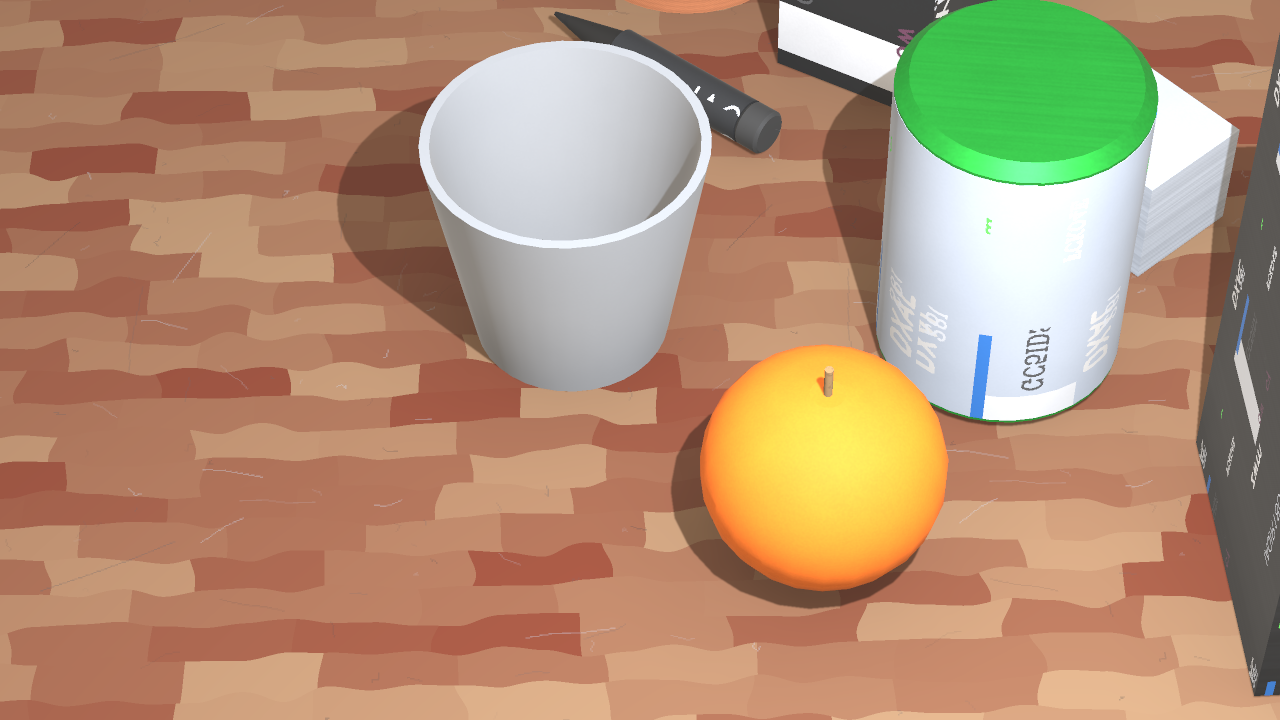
Q1. Give me the range from the camera to the marker at <712, 91>.
A1. The camera is 97.6 cm from the marker at <712, 91>.

Q2. Tell me the distance between the camera and the cup at <567, 180>.
A2. That's 93.0 cm.

Q3. depth from camera for the can at <1012, 206>
A3. Its depth is about 82.8 cm.

Q4. how far away is the point at <1270, 236> from the camera in this shot
A4. I'd say 79.1 cm.

Q5. what depth is the point at <598, 218> at
A5. 93.8 cm or so.

Q6. Tell me the distance from the viewpoint to the point at <77, 61>.
A6. Its depth is about 100.9 cm.

Q7. What's the spatial distance between the point at <232, 429> and the cup at <567, 180>?
A7. Approximately 12.9 cm.

